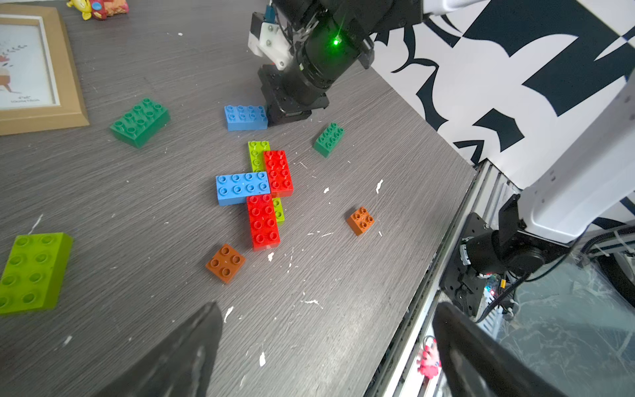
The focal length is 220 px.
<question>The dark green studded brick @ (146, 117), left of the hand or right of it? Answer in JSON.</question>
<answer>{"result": "left"}</answer>
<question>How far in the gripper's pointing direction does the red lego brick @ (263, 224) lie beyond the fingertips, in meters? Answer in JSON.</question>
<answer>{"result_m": 0.166}</answer>
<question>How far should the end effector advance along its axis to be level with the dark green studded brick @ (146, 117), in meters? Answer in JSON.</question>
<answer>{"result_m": 0.248}</answer>
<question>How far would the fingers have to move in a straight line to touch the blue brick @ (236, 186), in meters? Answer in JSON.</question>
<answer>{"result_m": 0.225}</answer>
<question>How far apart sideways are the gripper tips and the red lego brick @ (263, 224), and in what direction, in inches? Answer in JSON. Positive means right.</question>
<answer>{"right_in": -2.9}</answer>
